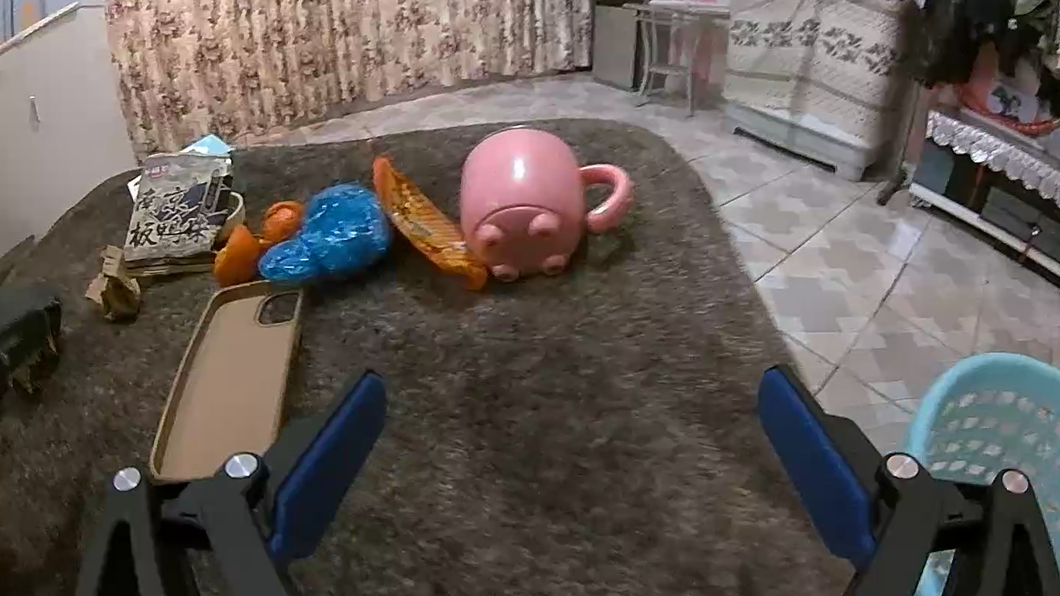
Input: Judging by the image, how wide do you think the pink pig-shaped mug at column 523, row 178 is? (in centimetres)
Output: about 8.4 cm
Input: the depth at the dark shaggy rug at column 574, row 527? (in centimetres)
Output: about 14.7 cm
Input: The pink pig-shaped mug at column 523, row 178 — depth? (in centimetres)
Output: about 26.0 cm
